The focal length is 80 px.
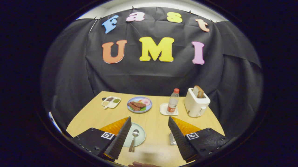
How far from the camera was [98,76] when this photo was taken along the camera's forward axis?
31.84 inches

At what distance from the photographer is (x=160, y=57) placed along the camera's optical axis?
693mm

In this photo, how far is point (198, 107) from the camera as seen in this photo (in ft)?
1.273

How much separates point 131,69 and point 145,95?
1.230ft

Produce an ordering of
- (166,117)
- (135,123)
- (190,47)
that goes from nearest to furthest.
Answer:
1. (135,123)
2. (166,117)
3. (190,47)

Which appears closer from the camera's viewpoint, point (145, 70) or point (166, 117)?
point (166, 117)

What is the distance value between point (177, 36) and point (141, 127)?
0.941 metres

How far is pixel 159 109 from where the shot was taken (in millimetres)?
550

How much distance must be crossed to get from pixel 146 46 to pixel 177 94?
594 millimetres

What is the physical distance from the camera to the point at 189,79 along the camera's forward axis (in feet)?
2.514

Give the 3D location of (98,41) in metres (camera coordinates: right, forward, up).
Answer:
(-0.665, 0.592, 0.650)

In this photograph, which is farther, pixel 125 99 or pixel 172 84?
pixel 172 84

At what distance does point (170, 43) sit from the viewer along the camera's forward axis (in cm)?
61.9

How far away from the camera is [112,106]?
0.547 m

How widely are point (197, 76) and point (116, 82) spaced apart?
3.113ft

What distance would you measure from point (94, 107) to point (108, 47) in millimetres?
740

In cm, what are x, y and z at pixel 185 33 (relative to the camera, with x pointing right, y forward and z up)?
(37.1, 54.0, 63.7)

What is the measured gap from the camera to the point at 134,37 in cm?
61.2

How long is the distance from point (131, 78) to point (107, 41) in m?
0.638

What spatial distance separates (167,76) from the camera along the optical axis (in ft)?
2.543

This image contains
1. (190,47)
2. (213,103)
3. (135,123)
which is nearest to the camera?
(135,123)

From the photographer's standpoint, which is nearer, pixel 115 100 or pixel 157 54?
pixel 115 100

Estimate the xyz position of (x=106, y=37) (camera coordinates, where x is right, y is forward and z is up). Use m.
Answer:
(-0.541, 0.588, 0.658)
